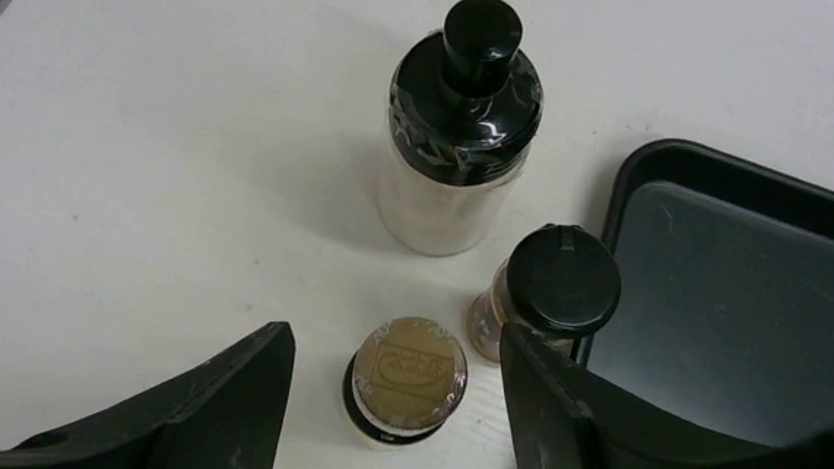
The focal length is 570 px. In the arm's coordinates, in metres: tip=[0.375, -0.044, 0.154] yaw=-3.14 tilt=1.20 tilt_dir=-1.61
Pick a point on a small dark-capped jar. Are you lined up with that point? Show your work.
Small dark-capped jar: at (557, 287)
Where the gripper would land if it went straight down: (371, 393)
Error right in the picture: about 0.059 m
Error up in the picture: about 0.026 m
Picture right, in the arm's axes = (cos(yaw), sin(yaw)) = (cos(-3.14), sin(-3.14)) = (-1.000, -0.002)
Picture up, in the arm's axes = (-sin(yaw), cos(yaw)) = (0.002, -1.000)
Move = error right * picture right + error up * picture up = 0.059 * (-1.000, -0.002) + 0.026 * (0.002, -1.000) = (-0.059, -0.026) m
New position = tip + move = (0.375, -0.044) + (-0.059, -0.026) = (0.316, -0.070) m
Length of the move = sqrt((-0.059)^2 + (-0.026)^2) = 0.064 m
Lined up (within 0.02 m)? 0.064 >= 0.02, so no
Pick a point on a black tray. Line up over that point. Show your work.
Black tray: at (745, 279)
Where the gripper would land if it went straight down: (371, 393)
Error right in the picture: about 0.208 m
Error up in the picture: about 0.064 m
Picture right, in the arm's axes = (cos(yaw), sin(yaw)) = (cos(-3.14), sin(-3.14)) = (-1.000, -0.002)
Picture up, in the arm's axes = (-sin(yaw), cos(yaw)) = (0.002, -1.000)
Move = error right * picture right + error up * picture up = 0.208 * (-1.000, -0.002) + 0.064 * (0.002, -1.000) = (-0.208, -0.064) m
New position = tip + move = (0.375, -0.044) + (-0.208, -0.064) = (0.167, -0.108) m
Length of the move = sqrt((-0.208)^2 + (-0.064)^2) = 0.218 m
Lined up before moving (within 0.02 m)? 0.218 >= 0.02, so no
